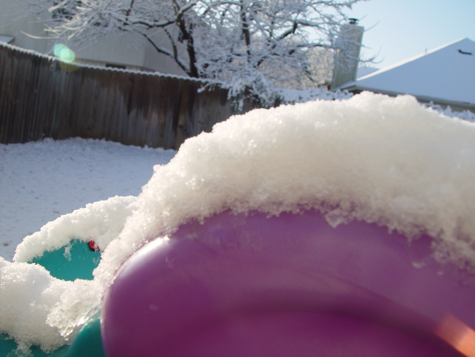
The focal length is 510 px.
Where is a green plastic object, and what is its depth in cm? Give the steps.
Location: (70, 261)
Edges: (30, 262), (100, 258)
Size in pixels = √((100 − 30)² + (262 − 258)²) = 70 px
Actual size ≈ 12.0 cm
Distance = focal length × actual size / size in pixels = 510 × 12.0 / 70 = 87.4 cm
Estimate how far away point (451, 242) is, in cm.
50.3
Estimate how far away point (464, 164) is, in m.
0.52
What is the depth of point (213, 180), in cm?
56.1
